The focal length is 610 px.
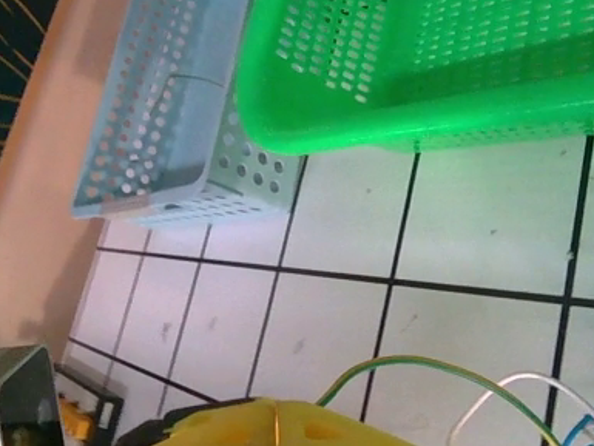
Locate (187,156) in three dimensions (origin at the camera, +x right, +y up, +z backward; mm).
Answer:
(-103, 62, -563)

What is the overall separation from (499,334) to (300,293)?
0.14 m

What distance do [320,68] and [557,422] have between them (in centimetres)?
22.9

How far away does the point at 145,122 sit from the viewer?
57.2 centimetres

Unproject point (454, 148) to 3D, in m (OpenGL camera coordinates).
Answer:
(0.088, 0.042, -0.346)

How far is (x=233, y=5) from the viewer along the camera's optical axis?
1.930 ft

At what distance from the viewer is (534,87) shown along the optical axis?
0.690 feet

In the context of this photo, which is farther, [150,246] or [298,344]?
[150,246]

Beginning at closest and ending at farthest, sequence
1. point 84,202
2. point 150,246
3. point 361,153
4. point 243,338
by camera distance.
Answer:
1. point 361,153
2. point 243,338
3. point 84,202
4. point 150,246

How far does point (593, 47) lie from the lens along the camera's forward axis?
30.3 centimetres

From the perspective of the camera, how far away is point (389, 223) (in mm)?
367

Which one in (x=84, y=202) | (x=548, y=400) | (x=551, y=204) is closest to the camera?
(x=548, y=400)

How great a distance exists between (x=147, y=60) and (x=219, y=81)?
79mm

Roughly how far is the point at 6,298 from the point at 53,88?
0.811 ft

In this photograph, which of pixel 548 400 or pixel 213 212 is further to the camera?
pixel 213 212

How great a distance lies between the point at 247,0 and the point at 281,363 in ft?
0.79

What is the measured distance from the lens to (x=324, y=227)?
0.41 metres

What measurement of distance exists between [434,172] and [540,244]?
0.264ft

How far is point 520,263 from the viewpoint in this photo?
0.985 ft

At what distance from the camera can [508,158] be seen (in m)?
0.32

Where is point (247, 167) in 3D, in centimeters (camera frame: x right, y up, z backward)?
(-3.3, 3.7, -40.4)

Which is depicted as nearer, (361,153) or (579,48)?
(579,48)

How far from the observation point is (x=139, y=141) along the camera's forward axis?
0.57m
